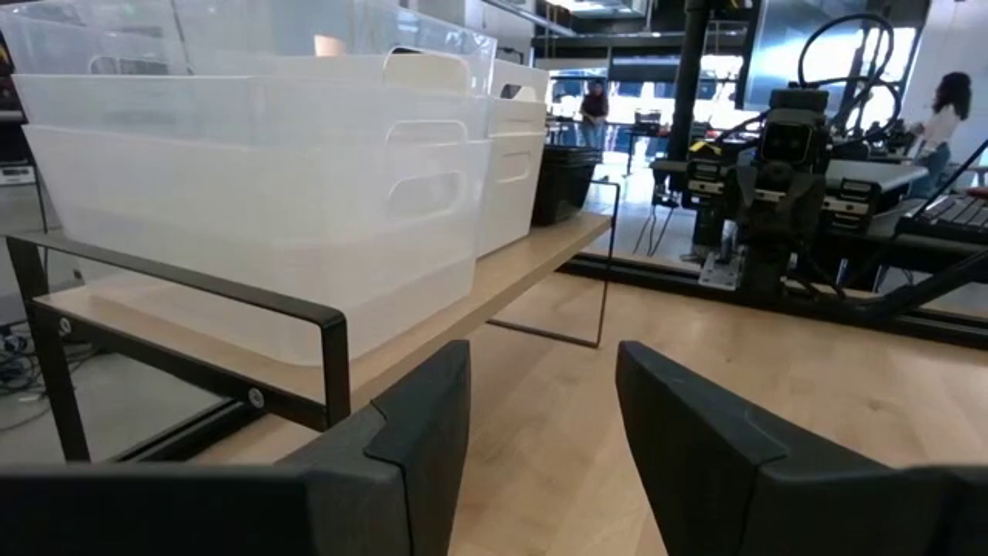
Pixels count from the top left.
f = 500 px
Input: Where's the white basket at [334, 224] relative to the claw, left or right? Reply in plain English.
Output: Horizontally, the white basket at [334, 224] is offset from the gripper to the left.
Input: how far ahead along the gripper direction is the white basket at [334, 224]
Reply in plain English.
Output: The gripper's remaining advance to be level with the white basket at [334, 224] is 7.4 centimetres.
